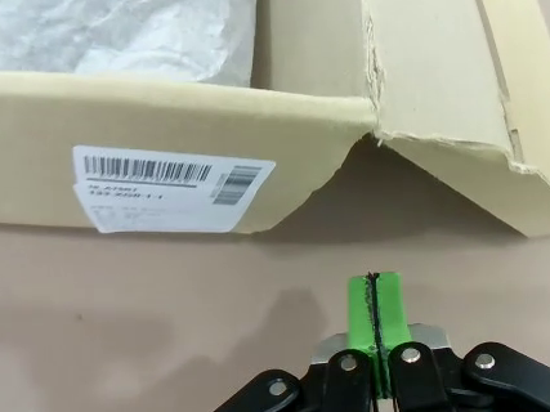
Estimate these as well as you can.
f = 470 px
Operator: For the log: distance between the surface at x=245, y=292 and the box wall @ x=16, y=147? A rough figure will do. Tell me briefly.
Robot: Estimated: 124 mm.
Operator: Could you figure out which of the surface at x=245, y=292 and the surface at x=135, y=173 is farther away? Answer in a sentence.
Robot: That would be the surface at x=245, y=292.
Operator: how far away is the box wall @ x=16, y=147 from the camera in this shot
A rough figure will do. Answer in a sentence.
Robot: The box wall @ x=16, y=147 sits about 97 mm away.
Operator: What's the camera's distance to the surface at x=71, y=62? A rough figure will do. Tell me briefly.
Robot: Close to 134 mm.
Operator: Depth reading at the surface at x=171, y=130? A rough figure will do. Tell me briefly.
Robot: Somewhere near 94 mm.
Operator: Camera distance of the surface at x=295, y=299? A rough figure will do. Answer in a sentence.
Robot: I'd estimate 207 mm.
